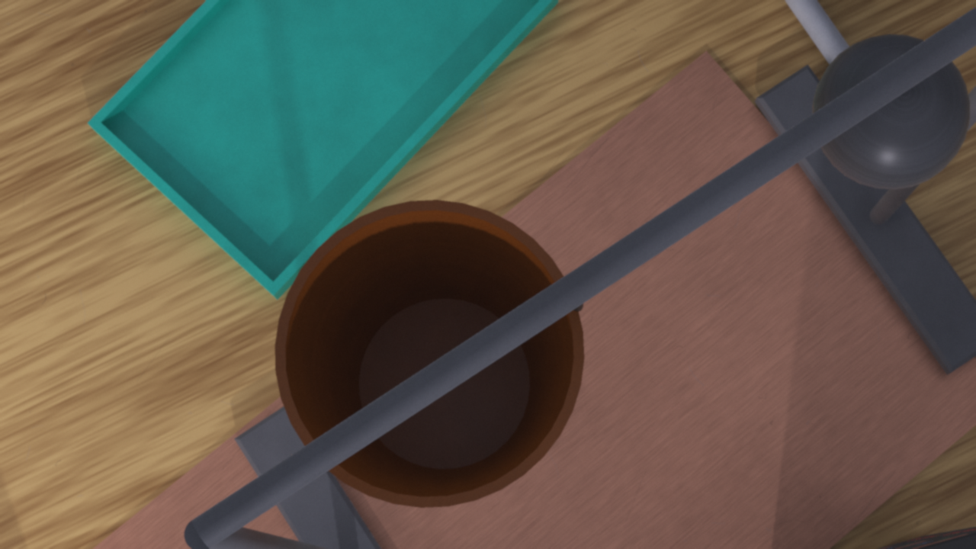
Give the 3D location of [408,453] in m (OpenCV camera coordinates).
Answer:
(-0.025, 0.057, 0.625)

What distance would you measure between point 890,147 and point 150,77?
494 mm

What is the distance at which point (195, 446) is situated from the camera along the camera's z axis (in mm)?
934

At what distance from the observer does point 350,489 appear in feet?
3.040

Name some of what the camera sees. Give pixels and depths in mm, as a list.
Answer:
- ball (901, 126): 552 mm

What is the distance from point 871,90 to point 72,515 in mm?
535

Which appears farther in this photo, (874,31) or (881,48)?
(874,31)

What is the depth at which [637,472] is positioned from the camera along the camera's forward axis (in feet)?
3.032

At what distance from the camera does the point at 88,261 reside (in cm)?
95.1

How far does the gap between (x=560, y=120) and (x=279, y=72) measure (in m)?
0.140

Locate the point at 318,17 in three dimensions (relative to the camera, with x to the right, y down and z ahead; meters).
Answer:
(-0.084, -0.127, 0.965)

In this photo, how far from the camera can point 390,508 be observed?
925mm

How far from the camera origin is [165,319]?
0.945 meters

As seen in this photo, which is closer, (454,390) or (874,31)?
(454,390)

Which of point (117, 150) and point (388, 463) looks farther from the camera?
point (117, 150)

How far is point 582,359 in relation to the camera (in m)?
0.547

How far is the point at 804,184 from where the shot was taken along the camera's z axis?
945 millimetres

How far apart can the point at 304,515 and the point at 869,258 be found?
0.293 metres
